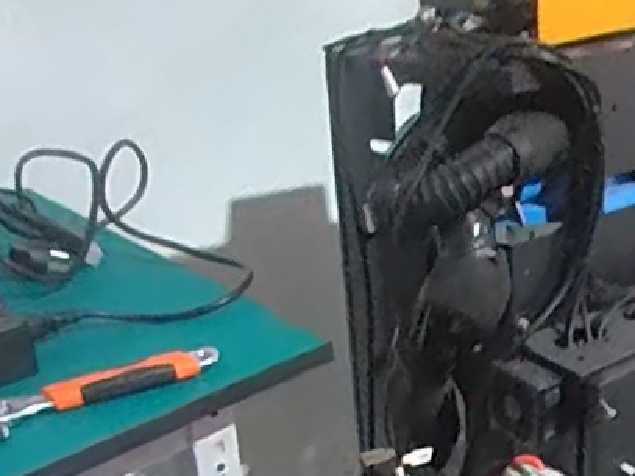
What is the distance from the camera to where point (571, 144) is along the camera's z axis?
0.764 m

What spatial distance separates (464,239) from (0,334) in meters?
0.356

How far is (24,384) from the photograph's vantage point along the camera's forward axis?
612 millimetres

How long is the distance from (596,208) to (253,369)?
0.347m

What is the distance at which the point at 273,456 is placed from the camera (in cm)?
150.8

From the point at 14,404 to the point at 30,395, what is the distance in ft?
0.038

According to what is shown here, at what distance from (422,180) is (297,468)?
3.092 feet

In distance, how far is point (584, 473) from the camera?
0.727 meters

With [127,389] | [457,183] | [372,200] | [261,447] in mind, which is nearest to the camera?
[127,389]

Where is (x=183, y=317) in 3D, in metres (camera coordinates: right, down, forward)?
(-0.107, 0.065, 0.719)

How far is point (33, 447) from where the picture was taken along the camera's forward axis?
1.824 ft

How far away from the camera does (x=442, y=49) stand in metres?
0.841

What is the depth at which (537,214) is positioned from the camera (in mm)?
794

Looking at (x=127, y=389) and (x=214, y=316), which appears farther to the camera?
(x=214, y=316)

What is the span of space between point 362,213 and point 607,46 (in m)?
0.266

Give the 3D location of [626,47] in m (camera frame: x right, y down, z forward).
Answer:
(0.275, -0.169, 0.773)

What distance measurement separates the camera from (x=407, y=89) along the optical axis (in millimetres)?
862

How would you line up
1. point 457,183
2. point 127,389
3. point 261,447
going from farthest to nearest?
point 261,447 > point 457,183 > point 127,389

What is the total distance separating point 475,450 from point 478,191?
264 mm

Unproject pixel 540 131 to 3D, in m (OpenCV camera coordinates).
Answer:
(0.190, -0.090, 0.743)

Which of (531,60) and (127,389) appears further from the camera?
(531,60)

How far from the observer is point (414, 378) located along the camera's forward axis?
80.4 cm
